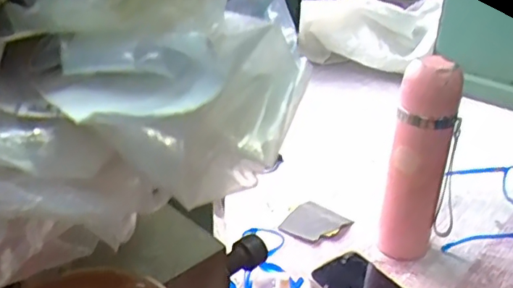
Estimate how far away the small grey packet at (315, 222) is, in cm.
69.6
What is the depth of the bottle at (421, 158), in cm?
60.2
